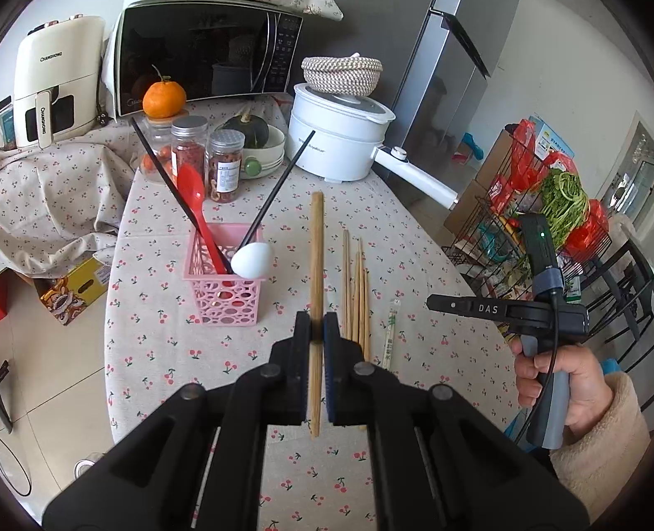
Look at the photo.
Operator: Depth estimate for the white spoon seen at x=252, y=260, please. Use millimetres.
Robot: That's 185 millimetres.
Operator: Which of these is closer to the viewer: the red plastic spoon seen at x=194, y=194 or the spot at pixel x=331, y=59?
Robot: It looks like the red plastic spoon seen at x=194, y=194 is nearer.
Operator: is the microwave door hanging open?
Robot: No, it's shut.
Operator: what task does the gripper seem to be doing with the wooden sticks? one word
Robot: Grasping.
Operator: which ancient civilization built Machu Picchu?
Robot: The Inca.
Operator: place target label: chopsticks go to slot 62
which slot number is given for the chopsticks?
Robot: The chopsticks go to slot 62.
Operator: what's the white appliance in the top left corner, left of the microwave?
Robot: It looks like an air fryer.
